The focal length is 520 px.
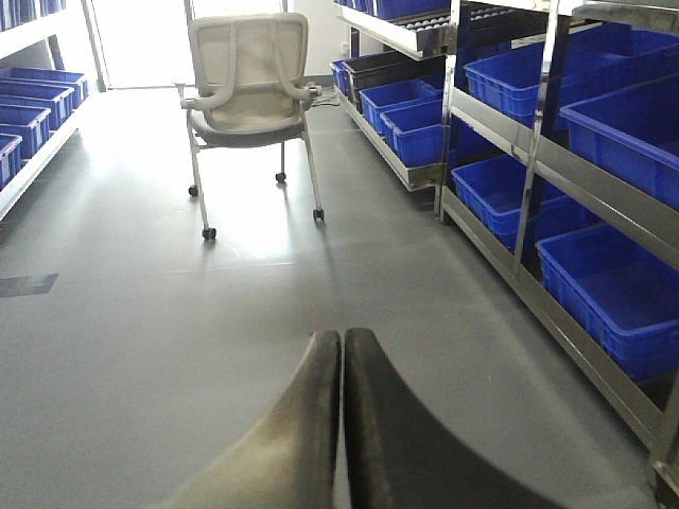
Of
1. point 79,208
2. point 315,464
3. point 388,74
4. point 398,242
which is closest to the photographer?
point 315,464

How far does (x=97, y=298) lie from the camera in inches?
72.98

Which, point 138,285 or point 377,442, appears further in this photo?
point 138,285

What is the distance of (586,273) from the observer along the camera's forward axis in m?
1.50

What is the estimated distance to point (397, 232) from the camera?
7.192ft

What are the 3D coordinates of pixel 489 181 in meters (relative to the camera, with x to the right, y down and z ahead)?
(0.602, -0.222, 2.070)

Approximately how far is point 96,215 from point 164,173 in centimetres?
55.0

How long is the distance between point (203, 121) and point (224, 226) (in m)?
0.47

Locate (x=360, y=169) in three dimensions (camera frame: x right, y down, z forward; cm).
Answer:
(12.8, -37.8, 286.3)

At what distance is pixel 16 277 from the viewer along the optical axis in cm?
200.4

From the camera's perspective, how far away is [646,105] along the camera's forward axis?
1.28 m

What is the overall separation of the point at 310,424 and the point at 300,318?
1.63 metres

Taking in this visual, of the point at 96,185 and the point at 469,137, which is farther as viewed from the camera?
the point at 96,185

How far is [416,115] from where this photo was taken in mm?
2530

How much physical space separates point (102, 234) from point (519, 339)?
1750mm

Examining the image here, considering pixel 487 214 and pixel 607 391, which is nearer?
pixel 607 391

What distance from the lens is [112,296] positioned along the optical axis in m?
1.86

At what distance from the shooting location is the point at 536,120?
1.43 meters

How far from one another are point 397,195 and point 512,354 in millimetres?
1191

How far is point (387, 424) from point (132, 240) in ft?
7.65

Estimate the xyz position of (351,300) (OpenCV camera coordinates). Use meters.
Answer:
(0.050, 0.212, 1.768)

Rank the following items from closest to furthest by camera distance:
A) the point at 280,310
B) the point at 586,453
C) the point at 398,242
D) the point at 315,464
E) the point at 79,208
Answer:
1. the point at 315,464
2. the point at 586,453
3. the point at 280,310
4. the point at 398,242
5. the point at 79,208

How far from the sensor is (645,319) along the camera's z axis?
1.31 meters
